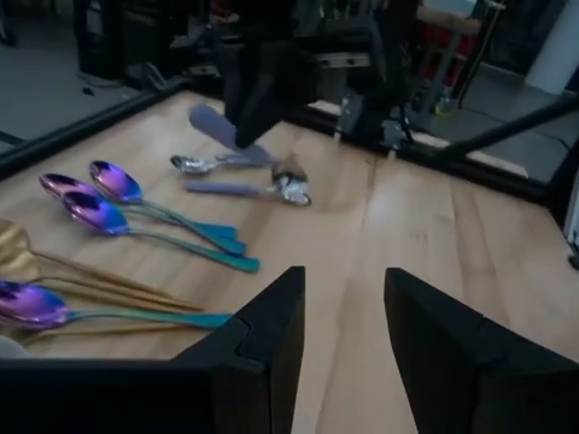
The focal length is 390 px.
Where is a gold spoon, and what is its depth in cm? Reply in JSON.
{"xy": [0, 233], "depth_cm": 33.8}
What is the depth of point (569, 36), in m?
4.508
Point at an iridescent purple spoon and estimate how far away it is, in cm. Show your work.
Position in the image: (91, 209)
Opposite edges: (63, 200), (246, 272)
Apparent span = √((246 - 63)² + (272 - 200)²) = 197 px
Actual span ≈ 19.2 cm
Distance from the camera = focal length × actual span / apparent span = 390 × 19.2 / 197 = 38.0 cm
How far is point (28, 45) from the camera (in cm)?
294.6
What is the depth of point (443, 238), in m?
0.547
